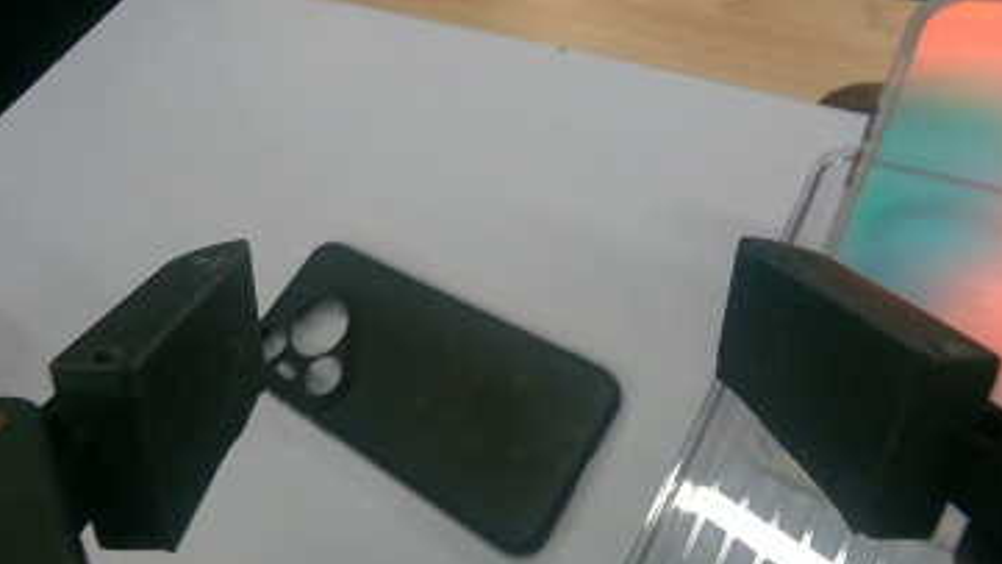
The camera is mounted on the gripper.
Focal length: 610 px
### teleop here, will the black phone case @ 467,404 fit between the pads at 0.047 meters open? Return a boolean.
False

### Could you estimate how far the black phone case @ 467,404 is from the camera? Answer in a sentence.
Looking through the camera, the black phone case @ 467,404 is about 24.0 centimeters away.

